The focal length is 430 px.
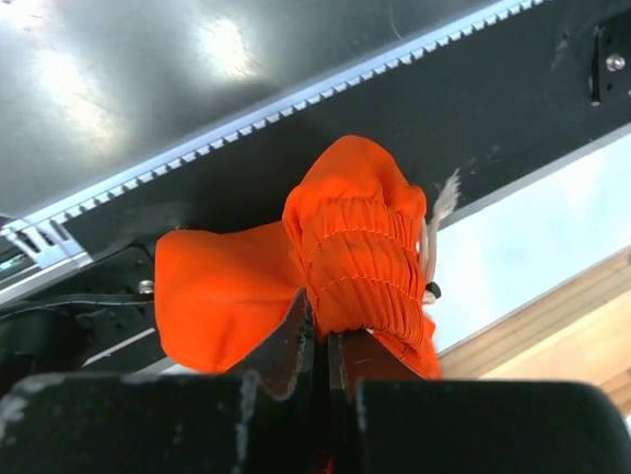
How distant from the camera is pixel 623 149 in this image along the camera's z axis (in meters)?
0.431

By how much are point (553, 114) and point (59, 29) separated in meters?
0.393

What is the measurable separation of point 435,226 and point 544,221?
132mm

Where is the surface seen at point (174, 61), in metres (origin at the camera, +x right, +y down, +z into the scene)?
(-0.092, -0.115, 0.283)

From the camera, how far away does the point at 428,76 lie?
335mm

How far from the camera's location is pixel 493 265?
44.4 centimetres

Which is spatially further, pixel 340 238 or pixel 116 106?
pixel 116 106

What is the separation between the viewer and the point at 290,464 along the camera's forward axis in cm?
6.0

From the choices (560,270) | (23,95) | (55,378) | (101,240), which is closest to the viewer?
(55,378)

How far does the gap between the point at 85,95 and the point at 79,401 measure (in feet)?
0.964

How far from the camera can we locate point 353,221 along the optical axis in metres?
0.129

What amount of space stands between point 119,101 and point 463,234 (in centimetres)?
31.6

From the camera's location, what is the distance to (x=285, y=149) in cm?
32.8

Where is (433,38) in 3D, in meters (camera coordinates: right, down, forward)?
(0.090, -0.151, 0.325)

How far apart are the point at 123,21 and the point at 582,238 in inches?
18.90

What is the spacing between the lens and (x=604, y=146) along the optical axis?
421 millimetres

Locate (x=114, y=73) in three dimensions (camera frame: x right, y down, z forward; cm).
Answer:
(-12.9, -10.4, 27.6)

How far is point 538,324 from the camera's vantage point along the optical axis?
0.458 meters

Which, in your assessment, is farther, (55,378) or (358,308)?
(358,308)

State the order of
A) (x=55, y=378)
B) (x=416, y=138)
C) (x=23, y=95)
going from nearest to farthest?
(x=55, y=378), (x=23, y=95), (x=416, y=138)

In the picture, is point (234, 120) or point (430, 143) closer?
point (234, 120)

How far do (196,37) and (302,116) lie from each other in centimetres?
8.8

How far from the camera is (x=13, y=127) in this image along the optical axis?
0.273m
